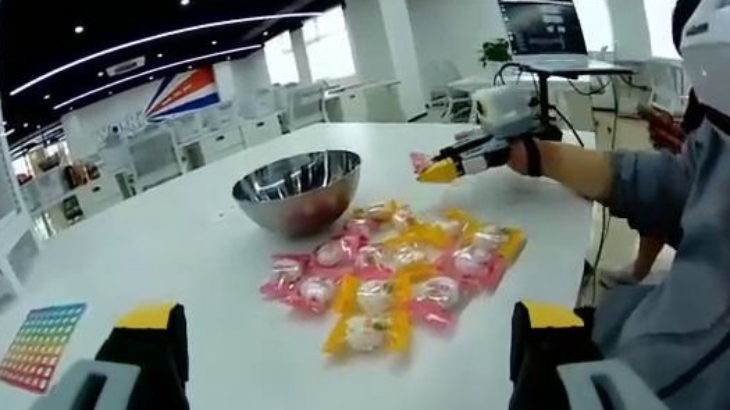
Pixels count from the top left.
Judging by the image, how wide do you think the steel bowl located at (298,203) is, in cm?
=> 16.0 centimeters.
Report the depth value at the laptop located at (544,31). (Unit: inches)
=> 30.1 inches.
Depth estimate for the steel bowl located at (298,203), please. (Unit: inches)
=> 14.0 inches.
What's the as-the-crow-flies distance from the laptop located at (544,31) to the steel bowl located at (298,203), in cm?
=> 98.5 centimeters.
